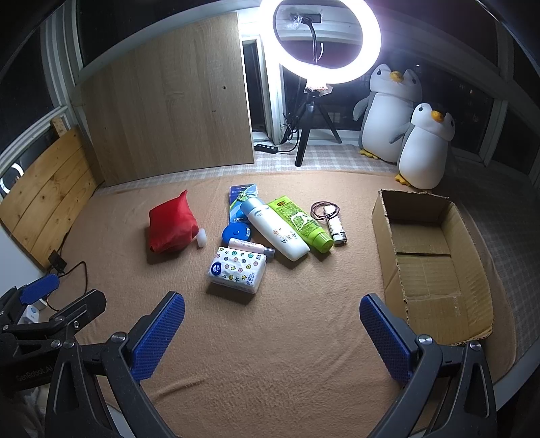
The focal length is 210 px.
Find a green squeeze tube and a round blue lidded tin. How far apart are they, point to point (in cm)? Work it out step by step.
Green squeeze tube: at (303, 222), depth ≈ 35.3 cm
Round blue lidded tin: at (234, 232), depth ≈ 35.2 cm
Offset in the image plane ≈ 12.0 cm
Depth offset = 35.3 − 35.2 = 0.1 cm
Distance = √(offset in the image plane² + depth offset²) = √(12.0² + 0.1²) = 12.0 cm
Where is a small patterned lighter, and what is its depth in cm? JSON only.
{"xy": [335, 229], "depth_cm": 34.0}
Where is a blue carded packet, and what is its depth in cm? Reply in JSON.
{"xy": [234, 209], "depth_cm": 40.1}
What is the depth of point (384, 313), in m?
0.082
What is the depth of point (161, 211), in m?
0.364
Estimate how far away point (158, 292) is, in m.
0.303
